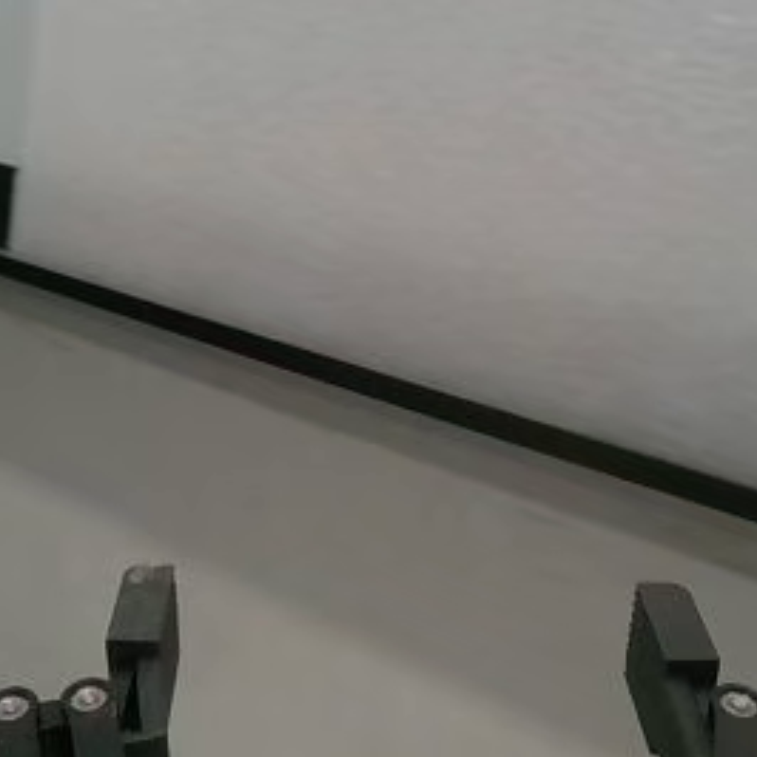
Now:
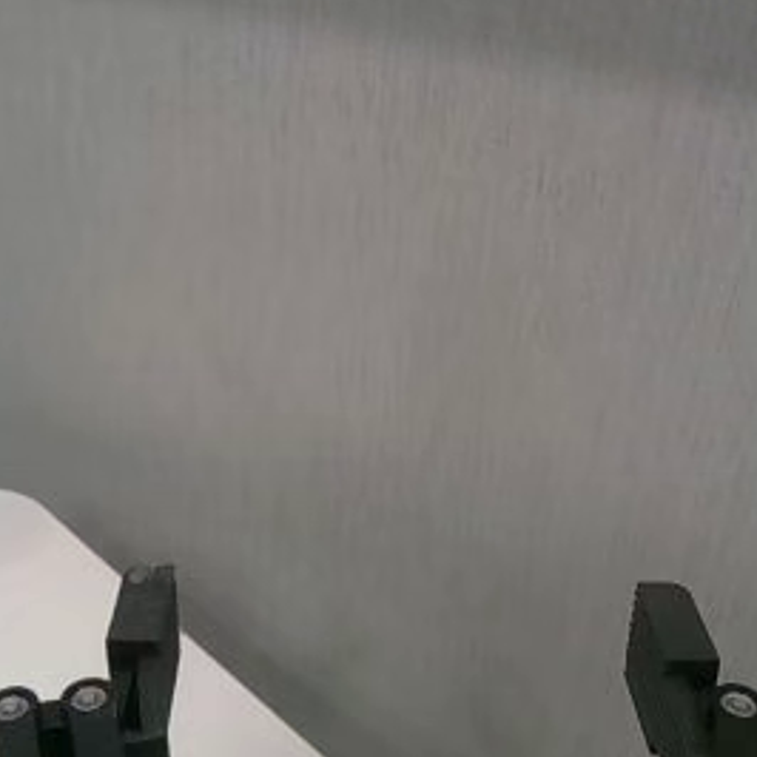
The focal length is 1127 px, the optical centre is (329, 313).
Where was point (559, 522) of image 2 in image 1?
out of view
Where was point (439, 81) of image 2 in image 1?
[300, 658]
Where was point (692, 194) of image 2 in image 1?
out of view
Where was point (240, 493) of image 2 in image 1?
out of view
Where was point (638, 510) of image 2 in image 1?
out of view
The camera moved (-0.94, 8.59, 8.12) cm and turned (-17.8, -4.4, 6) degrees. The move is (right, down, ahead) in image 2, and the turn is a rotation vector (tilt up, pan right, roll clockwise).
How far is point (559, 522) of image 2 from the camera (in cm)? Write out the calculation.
Same point in image 1: out of view, so can't triangulate
Estimated depth ≈ 50.4 cm
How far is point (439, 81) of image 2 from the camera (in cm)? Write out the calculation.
Same point in image 1: (300, 658)
Lens distortion: small
Without the rotation = (300, 658) rotated by (17.8, 4.4, -6) degrees = (403, 295)
Disparity in y = 295 − 81 = 214 px
Pixels from centre = 295 − 313 = -18 px
Depth = (focal length × move down − pixels from centre × move ahead) / disparity = (1127 × 8.59 − (-18) × 8.12) / 214 = (9680.93 − (-146.16)) / 214 = 9827.09 / 214 = 45.9 cm
